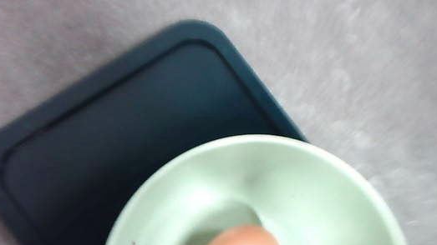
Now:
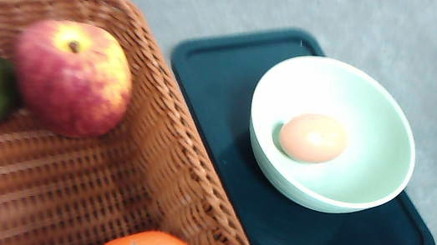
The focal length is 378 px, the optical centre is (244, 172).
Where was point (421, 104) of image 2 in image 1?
[418, 80]
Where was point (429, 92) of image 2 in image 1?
[429, 48]
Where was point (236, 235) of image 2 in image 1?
out of view
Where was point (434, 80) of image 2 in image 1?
[436, 20]
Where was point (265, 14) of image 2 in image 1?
[125, 6]
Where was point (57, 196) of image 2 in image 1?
out of view
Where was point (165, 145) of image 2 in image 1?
out of view
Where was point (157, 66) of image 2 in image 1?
out of view
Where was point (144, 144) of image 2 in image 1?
out of view
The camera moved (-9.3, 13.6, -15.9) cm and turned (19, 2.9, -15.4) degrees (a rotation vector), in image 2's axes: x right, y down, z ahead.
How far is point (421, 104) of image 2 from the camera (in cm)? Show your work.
Match in image 1: (418, 80)
Lens distortion: small
Without the rotation = (418, 80) rotated by (-19, -2.9, 15.4) degrees = (396, 252)
Disparity in y = 252 - 104 = 148 px
Pixels from centre = 252 - 172 = 80 px
Depth = (focal length * move down - pixels from centre * move ahead) / disparity = (378 * 13.6 - 80 * (-15.9)) / 148 = (5140.8 - (-1272)) / 148 = 6412.8 / 148 = 43.3 cm
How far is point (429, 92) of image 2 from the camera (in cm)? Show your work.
Match in image 1: (429, 48)
Lens distortion: small
Without the rotation = (429, 48) rotated by (-19, -2.9, 15.4) degrees = (409, 225)
Disparity in y = 225 - 92 = 133 px
Pixels from centre = 225 - 172 = 53 px
Depth = (focal length * move down - pixels from centre * move ahead) / disparity = (378 * 13.6 - 53 * (-15.9)) / 133 = (5140.8 - (-842.7)) / 133 = 5983.5 / 133 = 45.0 cm
